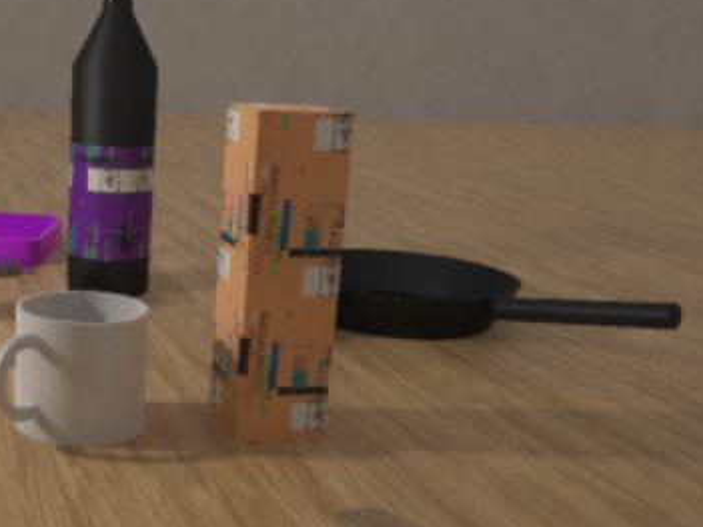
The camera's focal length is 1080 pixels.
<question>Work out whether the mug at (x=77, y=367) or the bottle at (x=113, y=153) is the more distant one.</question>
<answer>the bottle</answer>
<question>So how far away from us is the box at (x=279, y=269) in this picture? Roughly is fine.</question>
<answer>roughly 0.71 m</answer>
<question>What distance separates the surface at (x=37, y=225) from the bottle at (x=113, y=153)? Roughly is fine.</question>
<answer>roughly 0.36 m</answer>
